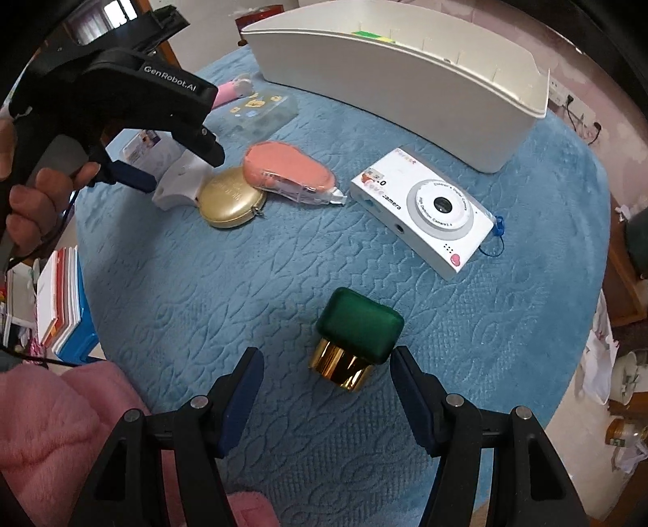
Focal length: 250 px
I'm wondering whether the green-capped gold bottle at [358, 337] is less wide than 90 millimetres. Yes or no? Yes.
Compare the white bin at [404, 89] with the green-capped gold bottle at [358, 337]: which one is closer to the camera? The green-capped gold bottle.
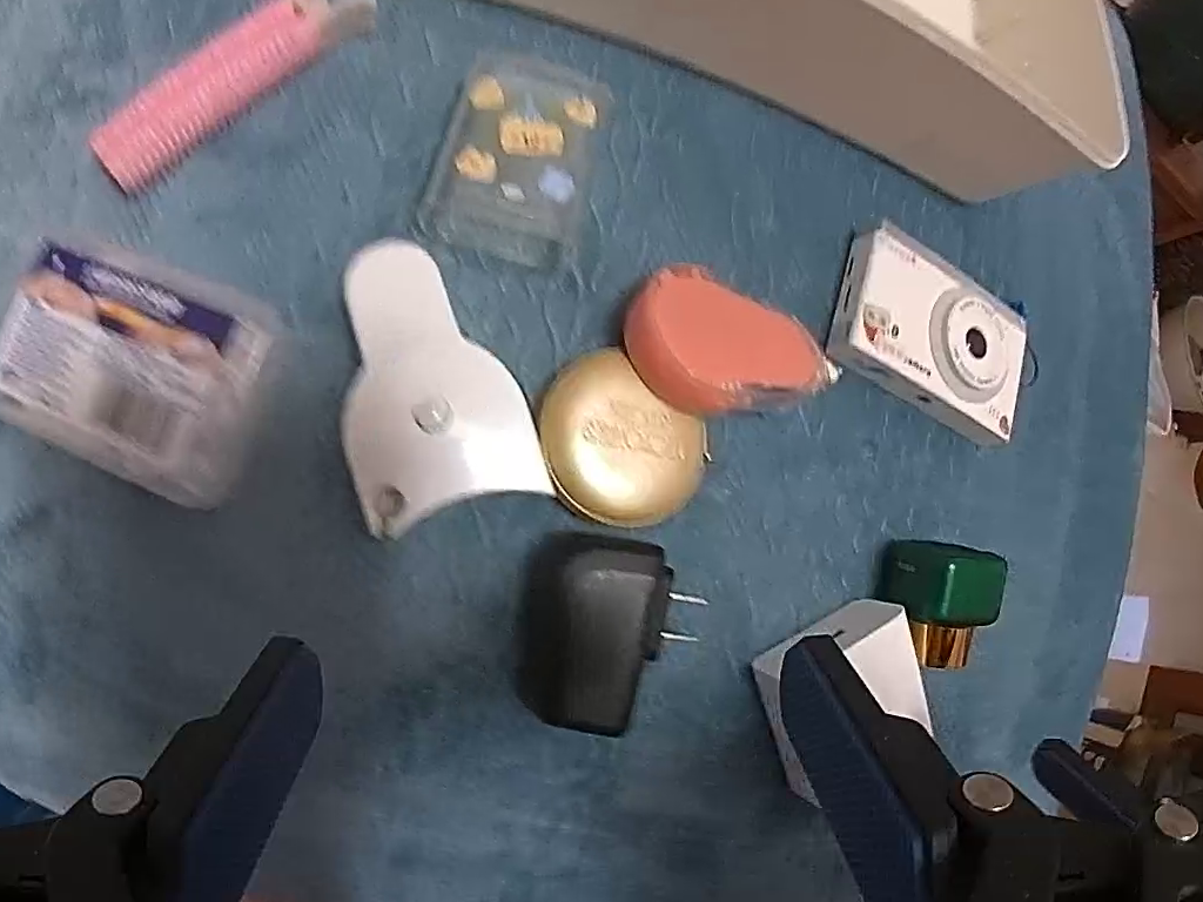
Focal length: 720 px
I'm wondering whether the gold round case at [620, 436] is less wide than 20 millimetres. Yes or no? No.
Compare the labelled plastic box at [130, 369] with the gold round case at [620, 436]: which one is closer to the camera? The labelled plastic box.
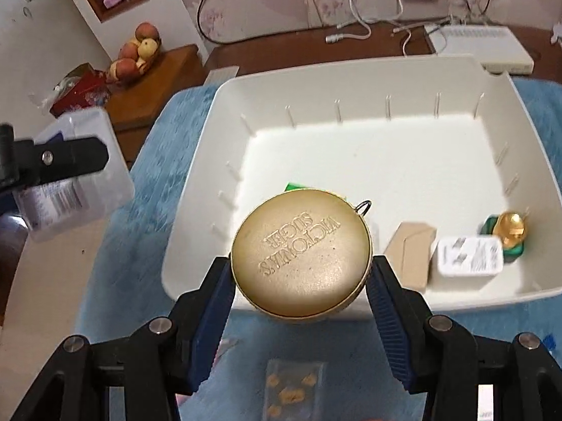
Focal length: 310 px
I'm wondering whether the gold tin at [301, 261] is less wide than 30 millimetres. Yes or no? No.
